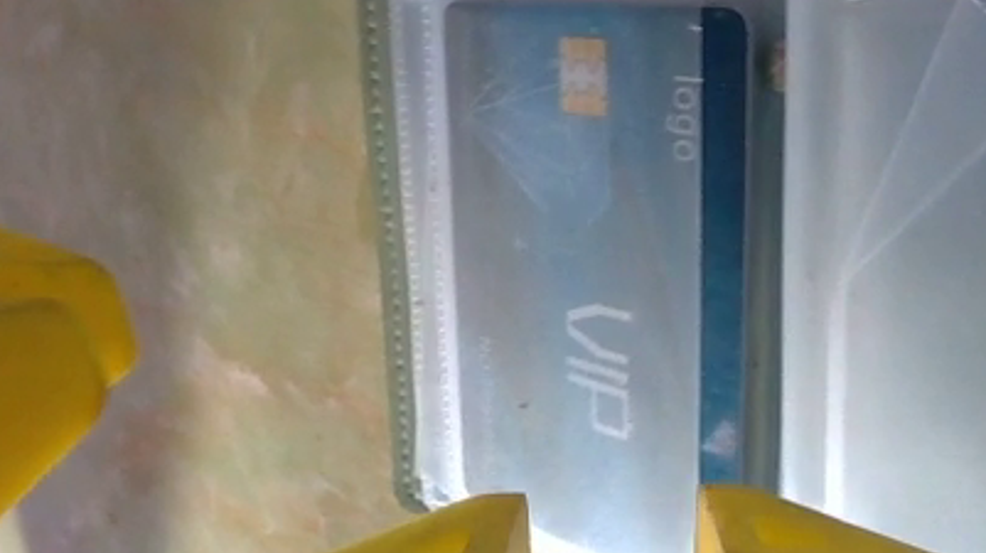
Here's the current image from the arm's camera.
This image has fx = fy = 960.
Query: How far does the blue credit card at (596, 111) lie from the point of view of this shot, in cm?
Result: 13.5 cm.
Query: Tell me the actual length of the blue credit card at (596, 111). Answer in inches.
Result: 3.3 in.
